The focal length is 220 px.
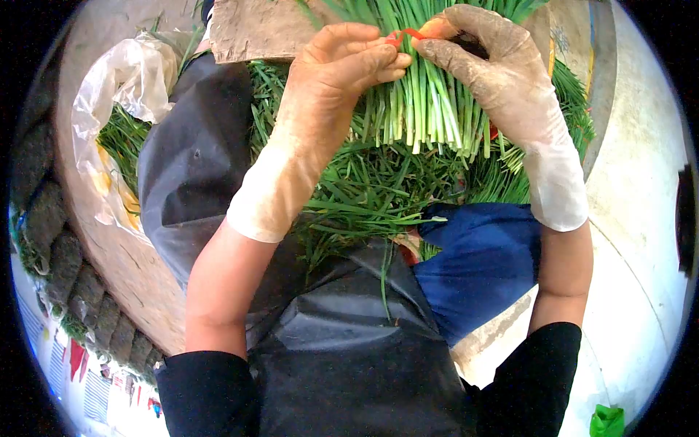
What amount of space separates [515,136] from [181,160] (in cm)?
30.7

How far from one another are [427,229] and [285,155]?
0.398 metres

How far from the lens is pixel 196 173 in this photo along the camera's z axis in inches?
7.82

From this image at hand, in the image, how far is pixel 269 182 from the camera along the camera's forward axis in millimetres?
160

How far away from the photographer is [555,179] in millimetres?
104

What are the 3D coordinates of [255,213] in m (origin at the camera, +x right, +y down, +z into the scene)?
(-0.079, -0.007, 0.170)

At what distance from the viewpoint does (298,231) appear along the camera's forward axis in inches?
13.03

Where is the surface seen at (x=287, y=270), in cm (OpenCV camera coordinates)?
(-10.1, 7.6, 33.3)

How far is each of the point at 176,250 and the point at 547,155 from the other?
1.113 ft

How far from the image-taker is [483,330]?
1037 millimetres

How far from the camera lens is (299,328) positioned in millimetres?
257

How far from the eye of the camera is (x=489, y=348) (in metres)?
0.932

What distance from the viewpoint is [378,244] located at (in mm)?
399

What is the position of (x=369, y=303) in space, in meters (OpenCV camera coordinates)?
(0.024, 0.114, 0.298)

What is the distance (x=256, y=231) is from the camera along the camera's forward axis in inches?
7.02
